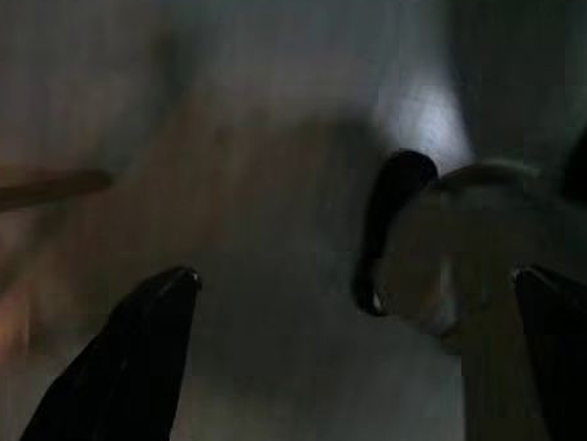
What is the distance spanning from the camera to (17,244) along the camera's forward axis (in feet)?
2.131

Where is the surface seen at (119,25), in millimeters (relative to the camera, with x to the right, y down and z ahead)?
(-188, -211, 585)

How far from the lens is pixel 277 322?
65.9cm

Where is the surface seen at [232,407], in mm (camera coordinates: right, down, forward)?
(-79, 246, 695)

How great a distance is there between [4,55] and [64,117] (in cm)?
8.7

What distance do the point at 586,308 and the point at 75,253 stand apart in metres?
0.641

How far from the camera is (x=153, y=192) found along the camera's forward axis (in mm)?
622

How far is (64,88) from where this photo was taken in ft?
1.964

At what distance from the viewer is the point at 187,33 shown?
1.898 feet

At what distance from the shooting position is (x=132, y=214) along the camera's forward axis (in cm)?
62.8

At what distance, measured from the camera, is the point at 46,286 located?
0.662 metres

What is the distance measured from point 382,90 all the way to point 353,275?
8.59 inches

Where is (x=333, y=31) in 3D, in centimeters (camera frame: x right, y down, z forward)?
(4.4, -20.2, 56.8)

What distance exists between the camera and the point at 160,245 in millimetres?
644

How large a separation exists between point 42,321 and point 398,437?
1.579 ft

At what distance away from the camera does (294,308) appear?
650 mm

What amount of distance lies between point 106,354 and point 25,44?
610mm
